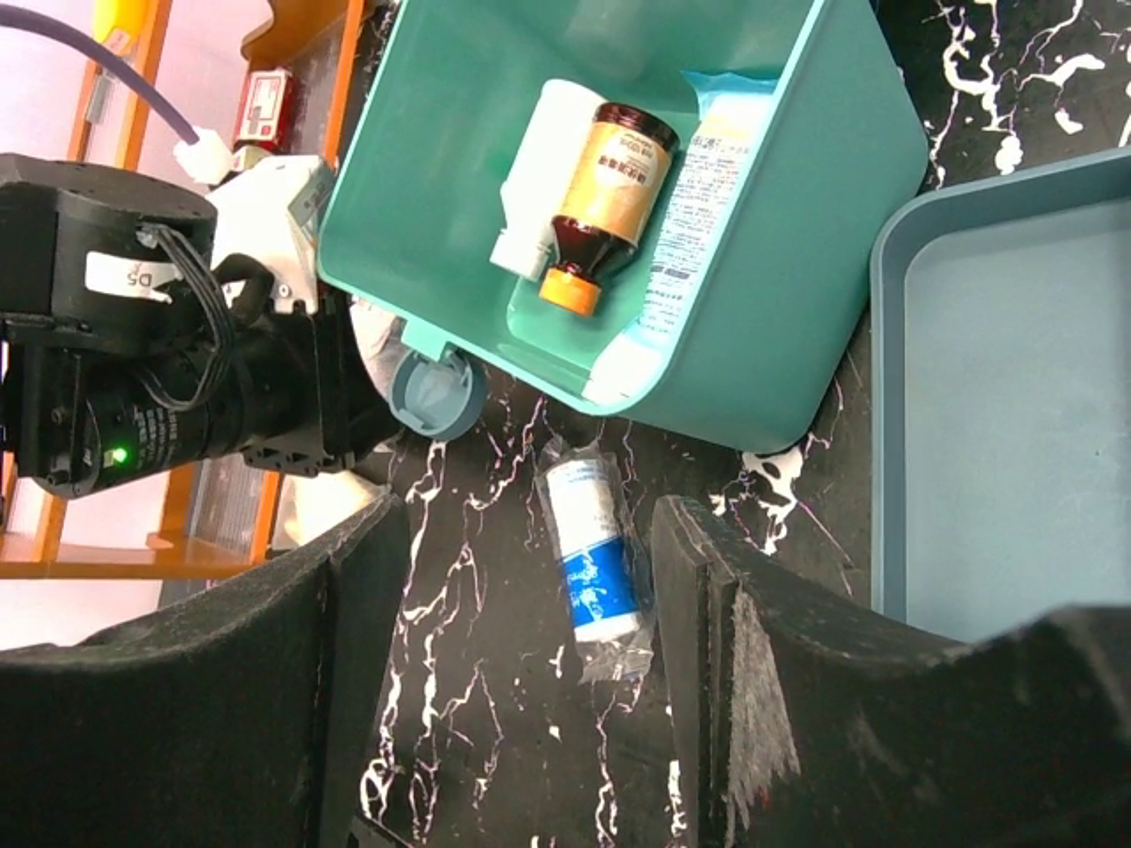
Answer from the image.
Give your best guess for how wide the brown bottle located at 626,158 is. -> Around 1.5 in, I'd say.
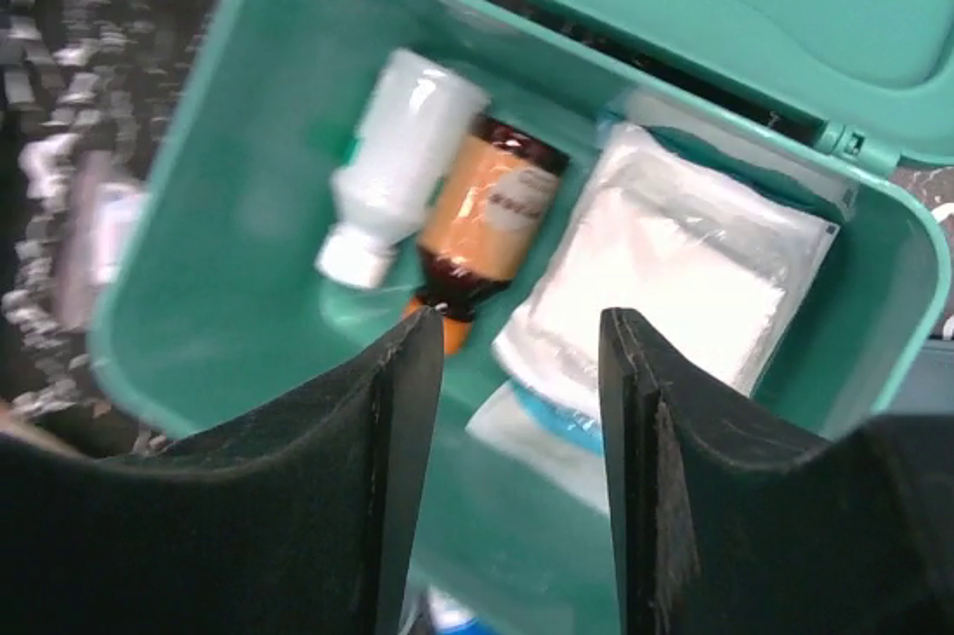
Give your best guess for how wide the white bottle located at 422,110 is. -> Around 1.4 in, I'd say.
